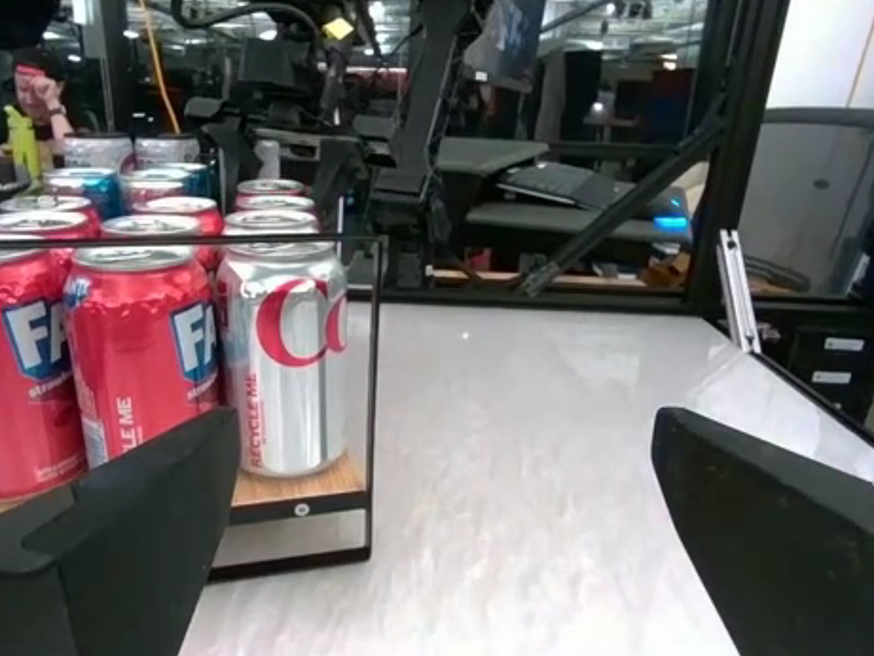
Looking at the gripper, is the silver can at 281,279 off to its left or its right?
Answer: Looks like left.
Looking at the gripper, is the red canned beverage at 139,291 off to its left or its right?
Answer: Looks like left.
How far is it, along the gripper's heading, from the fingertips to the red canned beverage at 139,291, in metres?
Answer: Around 0.152 metres to go.
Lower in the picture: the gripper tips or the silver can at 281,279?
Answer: In the picture, the gripper tips appear lower than the silver can at 281,279.
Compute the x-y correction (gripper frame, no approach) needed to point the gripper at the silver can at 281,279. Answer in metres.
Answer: Move 0.059 metres left and 0.021 metres down.
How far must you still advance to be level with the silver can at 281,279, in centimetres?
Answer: 17.6 centimetres or so.
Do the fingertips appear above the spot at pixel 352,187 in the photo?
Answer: No.
